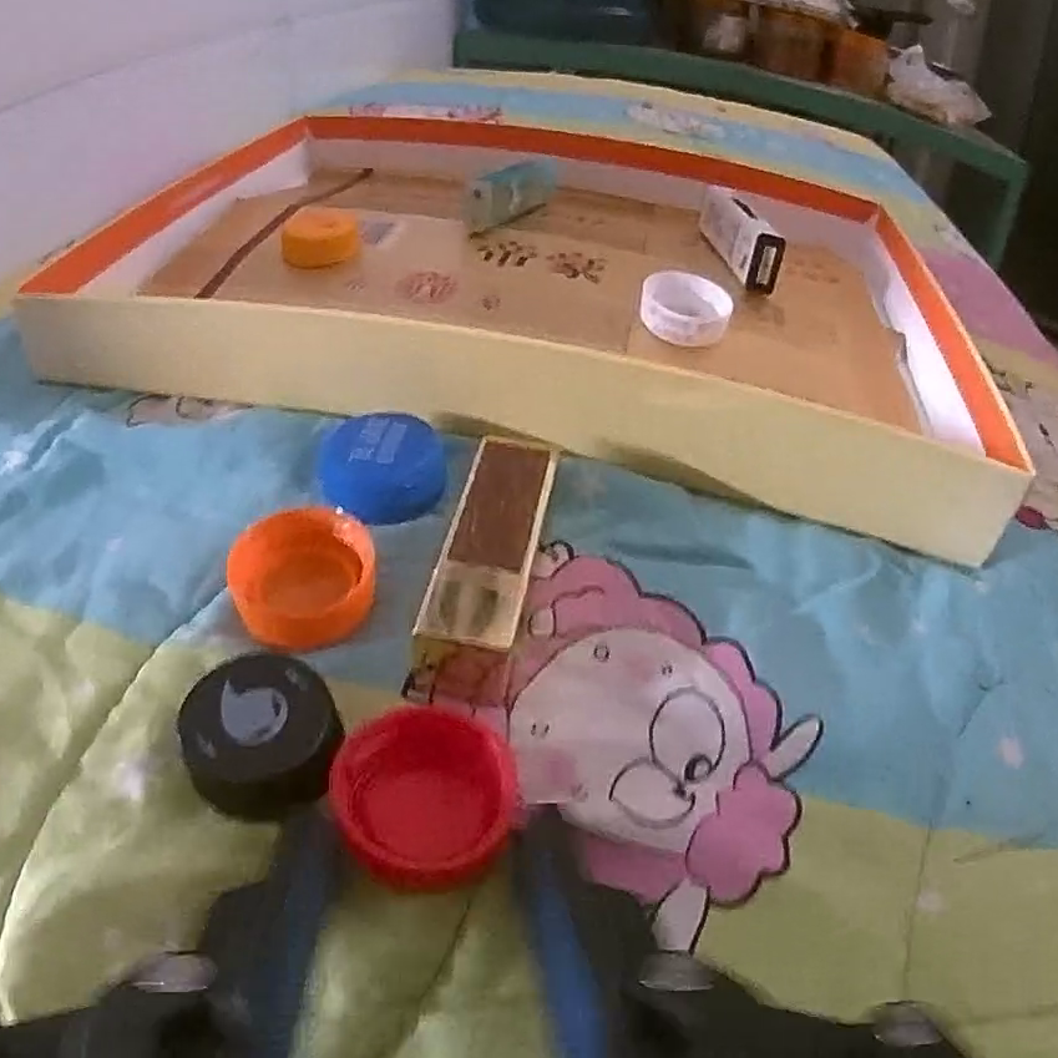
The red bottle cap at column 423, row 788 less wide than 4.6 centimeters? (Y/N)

Y

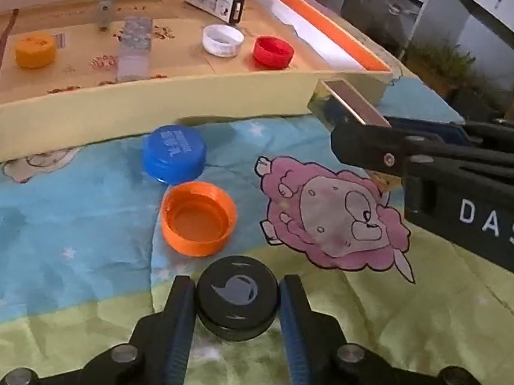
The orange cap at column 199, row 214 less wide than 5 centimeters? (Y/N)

Y

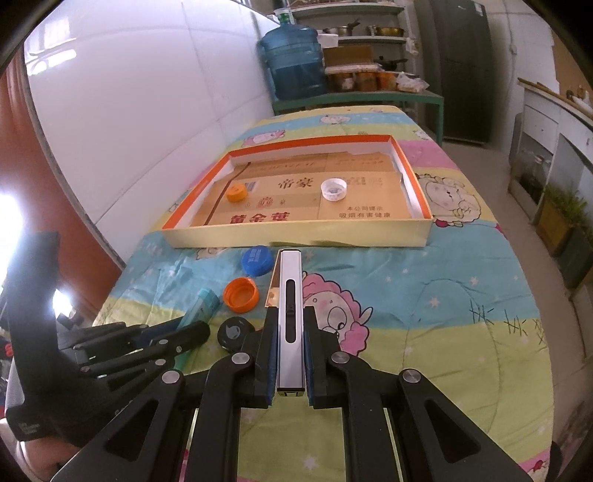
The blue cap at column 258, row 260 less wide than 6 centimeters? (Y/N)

Y

